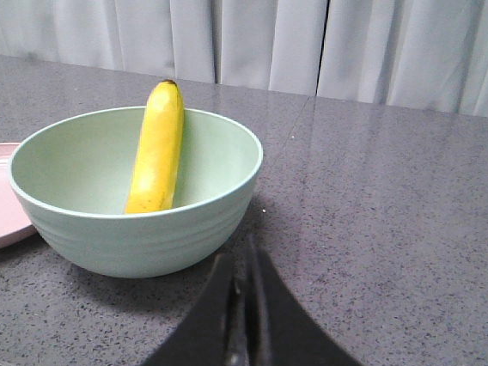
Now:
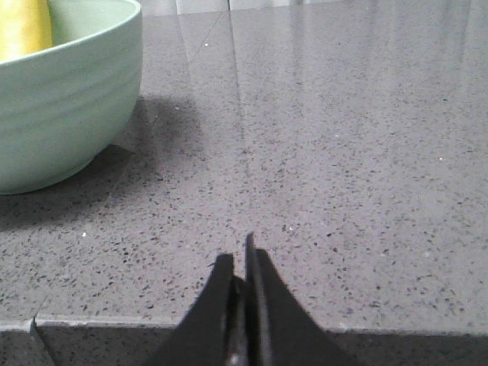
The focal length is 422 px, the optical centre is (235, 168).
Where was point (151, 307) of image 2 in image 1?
out of view
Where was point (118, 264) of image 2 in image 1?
out of view
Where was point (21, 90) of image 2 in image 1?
[174, 229]
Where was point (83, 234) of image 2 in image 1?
hidden
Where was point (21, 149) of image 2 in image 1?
[159, 263]
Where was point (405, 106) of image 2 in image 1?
[466, 265]
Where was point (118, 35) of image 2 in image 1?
[246, 186]
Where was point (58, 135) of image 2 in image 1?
[186, 255]
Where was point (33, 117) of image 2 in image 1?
[175, 245]
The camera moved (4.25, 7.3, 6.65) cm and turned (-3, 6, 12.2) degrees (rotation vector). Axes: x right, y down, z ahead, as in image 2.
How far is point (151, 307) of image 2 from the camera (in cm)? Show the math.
In image 1: out of view, so can't triangulate
Depth by eye ≈ 18.9 cm
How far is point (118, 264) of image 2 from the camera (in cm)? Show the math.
In image 1: out of view, so can't triangulate
Depth by eye ≈ 21.5 cm
